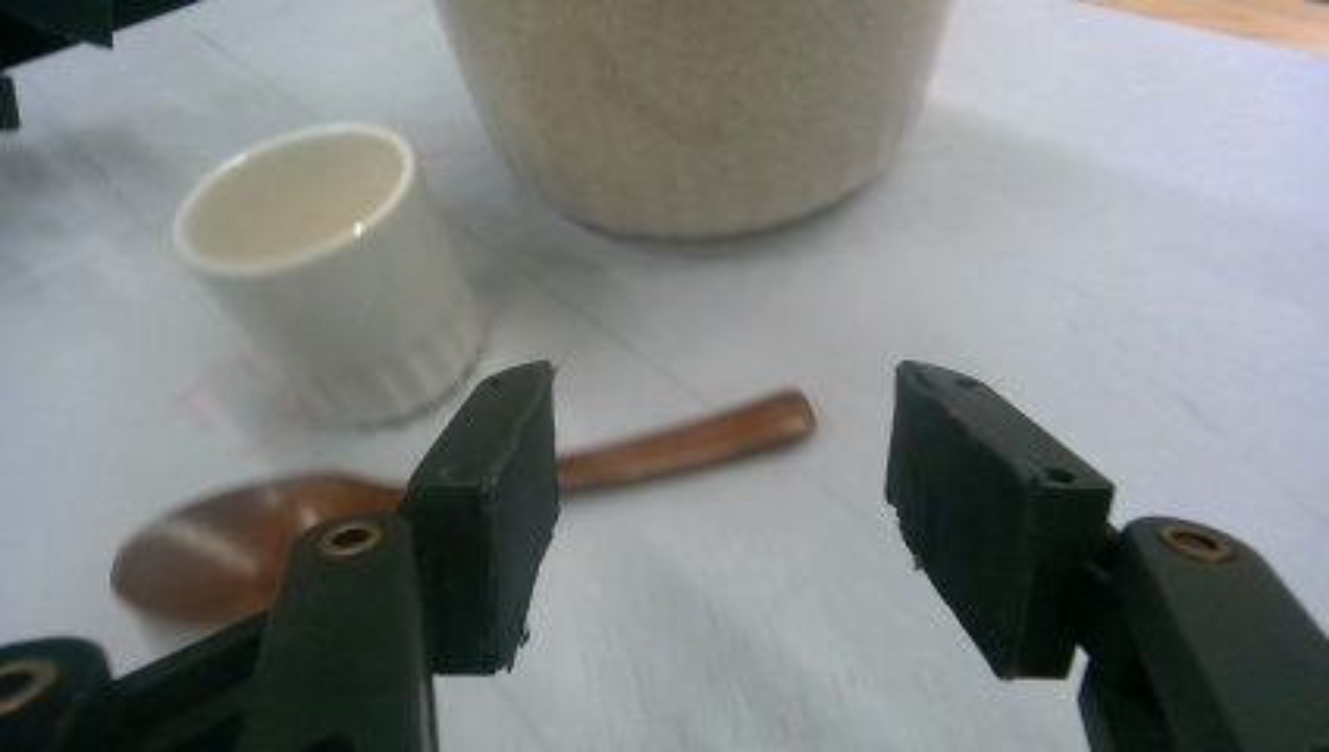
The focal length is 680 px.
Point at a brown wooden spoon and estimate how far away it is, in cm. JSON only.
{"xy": [195, 571], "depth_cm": 18.2}
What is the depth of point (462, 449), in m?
0.078
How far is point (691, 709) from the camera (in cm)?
15.2
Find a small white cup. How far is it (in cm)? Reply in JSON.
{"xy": [383, 355], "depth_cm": 18.8}
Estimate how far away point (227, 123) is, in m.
0.351
